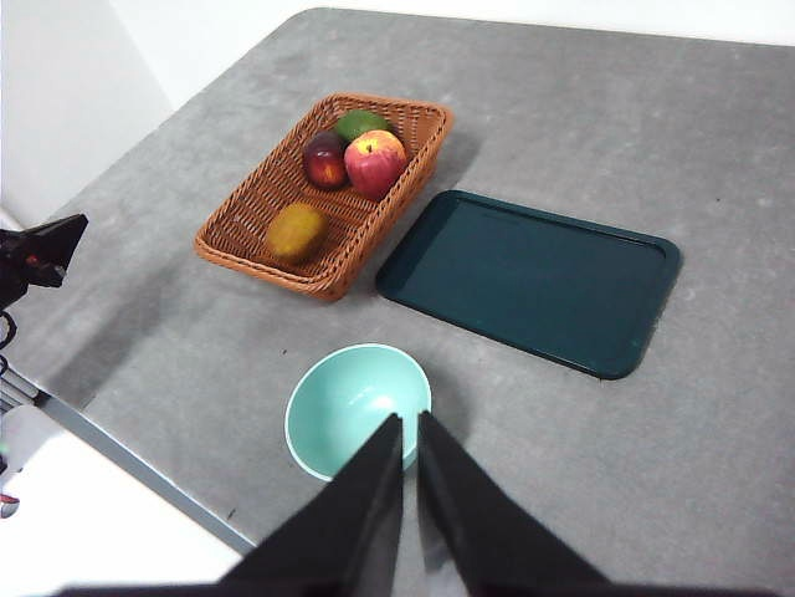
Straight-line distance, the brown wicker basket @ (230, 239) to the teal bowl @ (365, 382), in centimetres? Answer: 26 centimetres
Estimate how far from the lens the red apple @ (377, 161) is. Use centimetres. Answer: 61 centimetres
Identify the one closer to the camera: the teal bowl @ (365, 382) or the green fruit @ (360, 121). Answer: the teal bowl
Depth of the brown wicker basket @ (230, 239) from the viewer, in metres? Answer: 0.63 metres
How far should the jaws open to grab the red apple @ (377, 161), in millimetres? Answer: 65 millimetres
